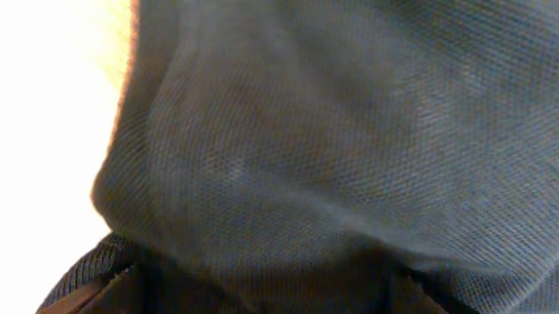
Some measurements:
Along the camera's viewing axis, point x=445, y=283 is 0.081 metres out.
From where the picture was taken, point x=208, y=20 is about 0.079 metres away.
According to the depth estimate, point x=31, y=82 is 0.087 metres from the camera.
